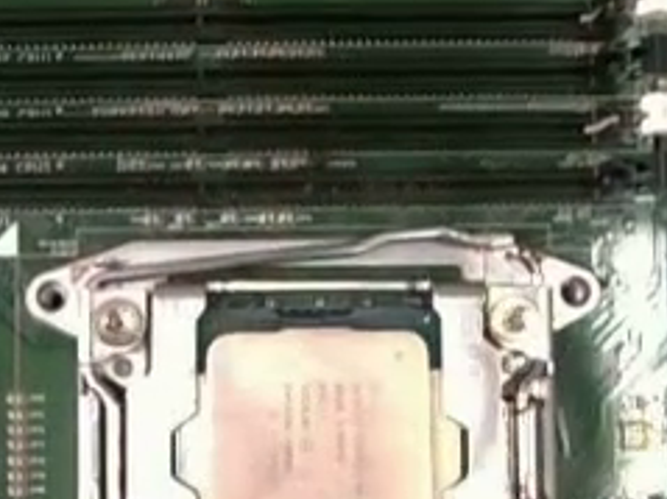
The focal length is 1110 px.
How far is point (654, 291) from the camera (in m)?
0.200
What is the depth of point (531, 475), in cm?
19.2
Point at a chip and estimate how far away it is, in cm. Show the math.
Location: (319, 413)
Edge pixels: (196, 455), (433, 455)
Apparent size = 433 - 196 = 237 px
Actual size ≈ 4.1 cm
Depth = focal length · actual size / apparent size = 1110 · 4.1 / 237 = 19.2 cm
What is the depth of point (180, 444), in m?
0.192
